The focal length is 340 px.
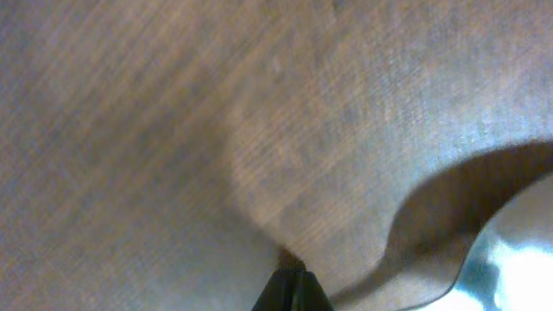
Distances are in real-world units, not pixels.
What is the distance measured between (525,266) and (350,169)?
0.055m

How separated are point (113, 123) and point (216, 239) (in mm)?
40

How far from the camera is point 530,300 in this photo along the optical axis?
89mm

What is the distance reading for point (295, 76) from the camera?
3.23 inches

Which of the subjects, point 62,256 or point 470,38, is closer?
point 470,38

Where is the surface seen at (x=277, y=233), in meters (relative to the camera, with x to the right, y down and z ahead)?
(0.000, 0.021, 0.092)

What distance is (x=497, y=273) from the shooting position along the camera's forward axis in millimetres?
88

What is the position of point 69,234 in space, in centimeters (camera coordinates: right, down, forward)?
(-5.8, 2.2, 9.6)

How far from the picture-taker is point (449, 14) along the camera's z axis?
76mm

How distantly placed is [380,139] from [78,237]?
0.284ft

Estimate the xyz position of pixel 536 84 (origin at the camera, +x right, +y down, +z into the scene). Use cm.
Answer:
(6.3, -1.7, 7.8)

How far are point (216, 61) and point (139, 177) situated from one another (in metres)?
0.037

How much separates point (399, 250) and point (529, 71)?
5.5 centimetres

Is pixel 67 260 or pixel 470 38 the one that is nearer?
pixel 470 38

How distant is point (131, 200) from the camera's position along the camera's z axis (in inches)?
3.64

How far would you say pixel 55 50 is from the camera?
0.085m

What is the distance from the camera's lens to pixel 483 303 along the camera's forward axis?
9.1 centimetres

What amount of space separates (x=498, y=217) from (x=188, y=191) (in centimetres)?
8.2

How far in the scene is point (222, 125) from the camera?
0.282ft

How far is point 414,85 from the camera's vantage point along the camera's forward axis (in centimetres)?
8.0
